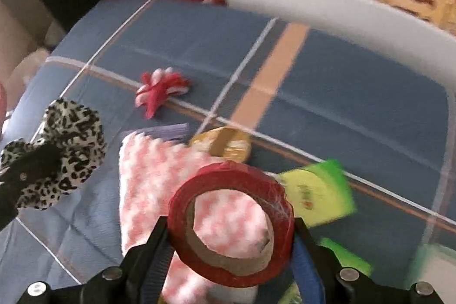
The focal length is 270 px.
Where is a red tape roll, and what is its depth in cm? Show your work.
Position in the image: (235, 272)
Endpoints: (168, 214), (293, 233)
Apparent size = sqrt((293 - 168)**2 + (233 - 214)**2) = 126 px
Real size ~ 5.3 cm
Distance from the camera = focal length * real size / apparent size = 270 * 5.3 / 126 = 11.4 cm
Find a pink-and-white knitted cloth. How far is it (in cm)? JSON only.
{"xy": [153, 167], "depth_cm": 21.6}
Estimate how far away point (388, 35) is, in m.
0.27
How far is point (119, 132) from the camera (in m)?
0.27
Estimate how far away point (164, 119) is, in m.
0.27
